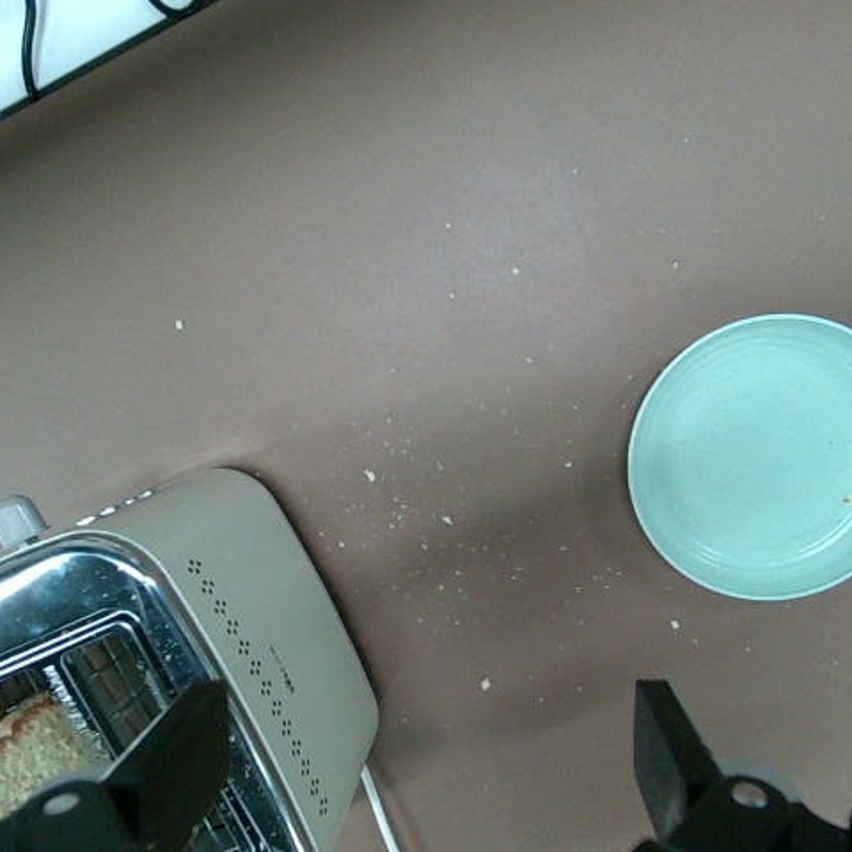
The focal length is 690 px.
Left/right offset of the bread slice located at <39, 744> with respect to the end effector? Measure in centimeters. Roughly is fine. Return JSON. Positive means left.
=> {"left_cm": 22}
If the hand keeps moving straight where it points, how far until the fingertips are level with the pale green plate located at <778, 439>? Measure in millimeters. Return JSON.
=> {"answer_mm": 319}
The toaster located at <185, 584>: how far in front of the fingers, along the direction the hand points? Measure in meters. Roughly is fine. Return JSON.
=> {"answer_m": 0.19}
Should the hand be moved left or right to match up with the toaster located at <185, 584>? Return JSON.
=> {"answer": "left"}
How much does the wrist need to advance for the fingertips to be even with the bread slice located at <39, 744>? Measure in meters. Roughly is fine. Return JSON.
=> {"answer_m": 0.18}
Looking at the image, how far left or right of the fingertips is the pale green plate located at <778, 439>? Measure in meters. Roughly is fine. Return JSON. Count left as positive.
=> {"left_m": -0.22}
